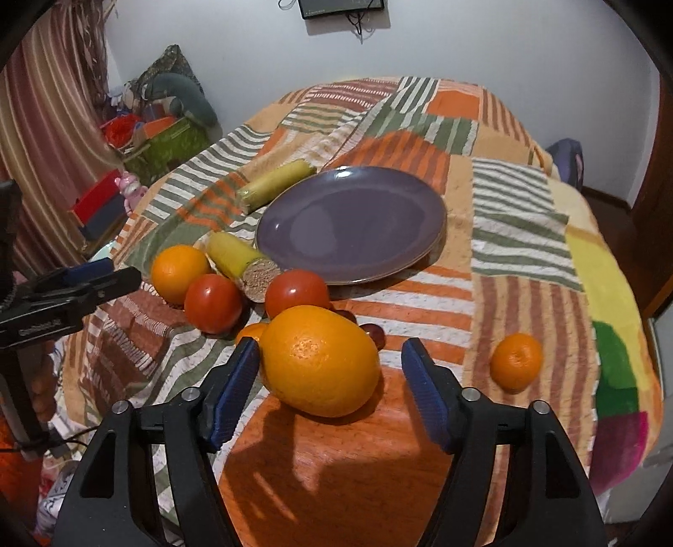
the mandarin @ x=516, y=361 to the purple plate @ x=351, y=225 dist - 19.4 cm.
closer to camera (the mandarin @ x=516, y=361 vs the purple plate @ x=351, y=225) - The mandarin.
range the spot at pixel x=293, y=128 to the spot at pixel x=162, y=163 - 115.8 cm.
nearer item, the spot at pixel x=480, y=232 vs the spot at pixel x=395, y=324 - The spot at pixel x=395, y=324.
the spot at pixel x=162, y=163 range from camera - 115.1 cm.
